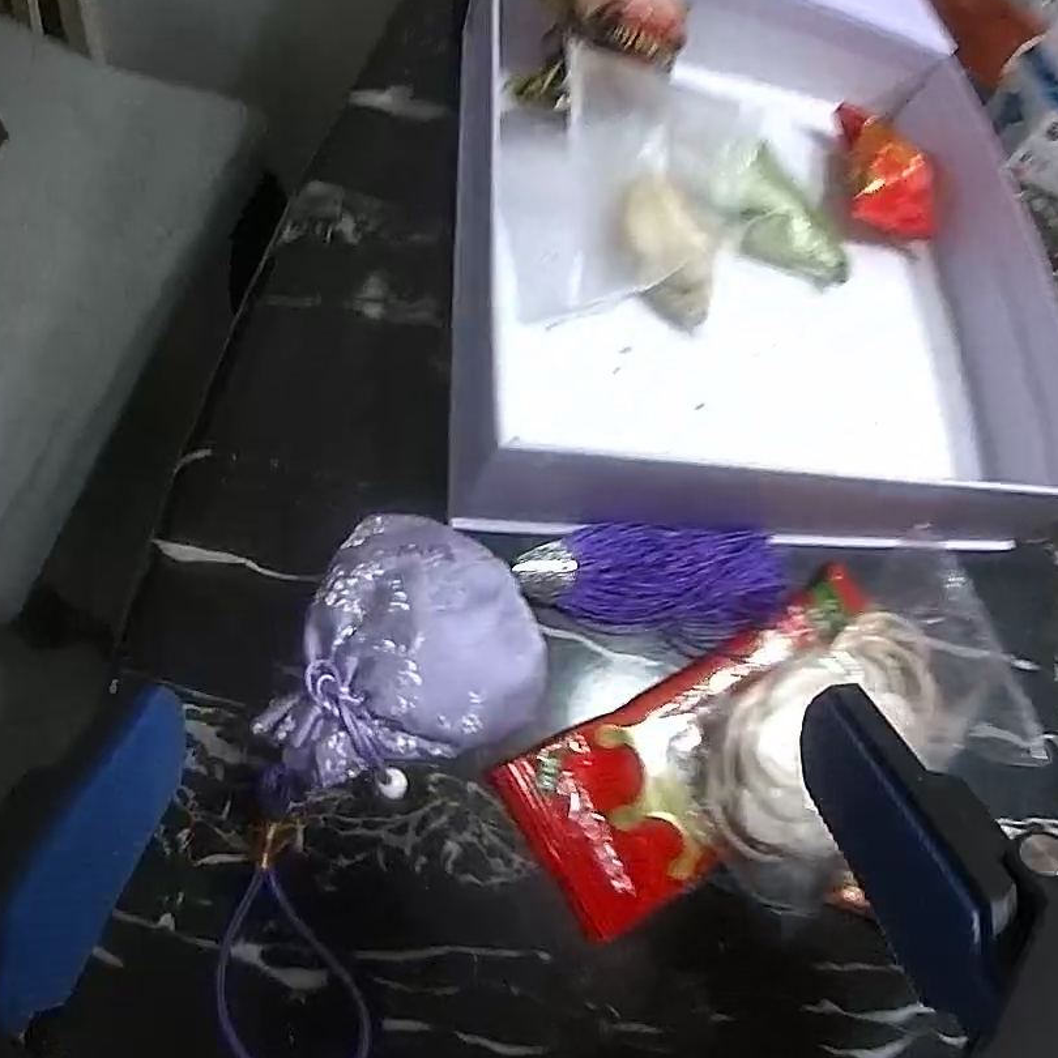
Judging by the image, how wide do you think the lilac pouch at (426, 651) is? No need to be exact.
6 cm
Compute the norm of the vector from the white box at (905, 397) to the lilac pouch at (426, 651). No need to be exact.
21 cm
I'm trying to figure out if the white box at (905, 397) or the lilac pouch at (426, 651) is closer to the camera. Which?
the lilac pouch
